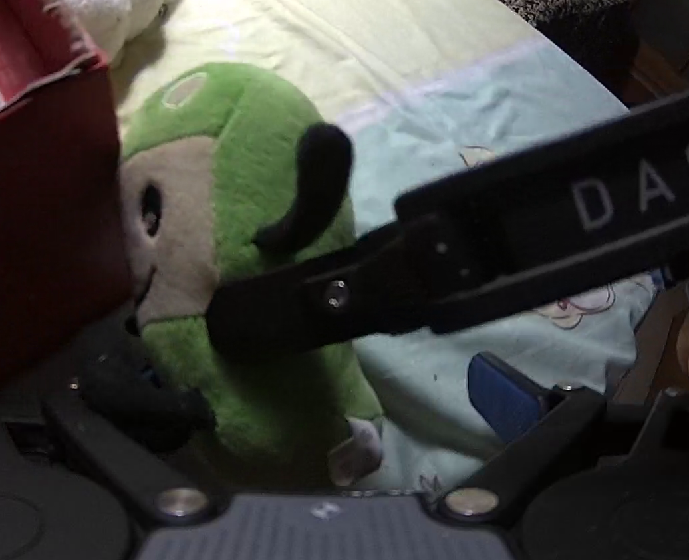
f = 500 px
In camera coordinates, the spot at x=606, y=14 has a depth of 903 mm.
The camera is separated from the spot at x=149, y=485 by 64 mm.
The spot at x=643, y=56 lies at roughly 1180 mm from the camera.
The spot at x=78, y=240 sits 155 mm from the camera.
